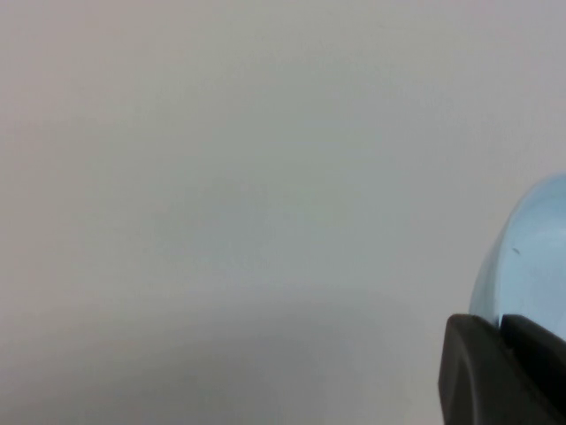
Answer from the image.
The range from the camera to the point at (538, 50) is 34.5 centimeters.
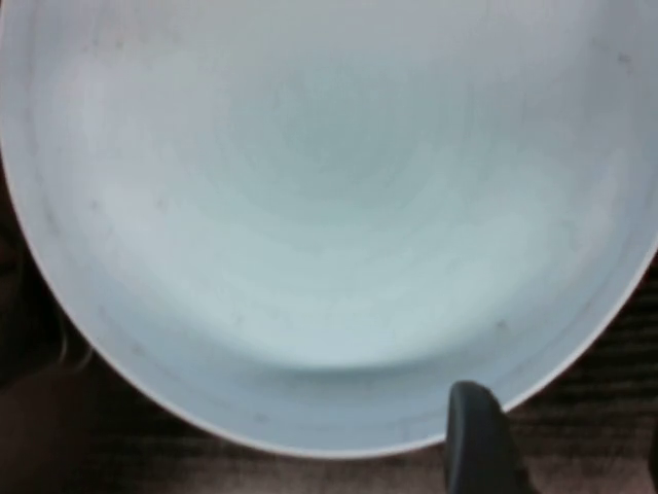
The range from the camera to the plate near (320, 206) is 20.6 centimeters.
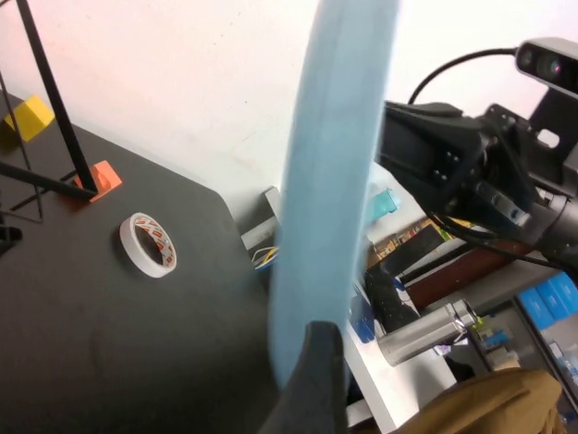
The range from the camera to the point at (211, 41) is 80.5 centimeters.
